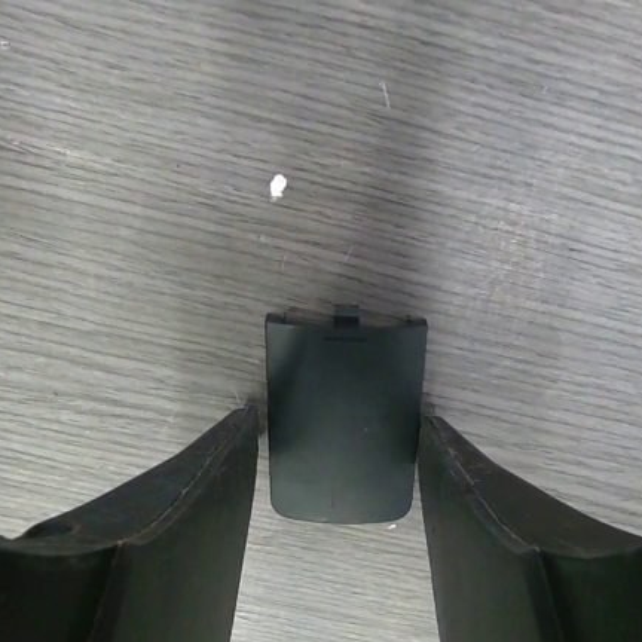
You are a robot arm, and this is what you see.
The separation between the fingertips and the small flat cover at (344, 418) measures 0.009 meters.
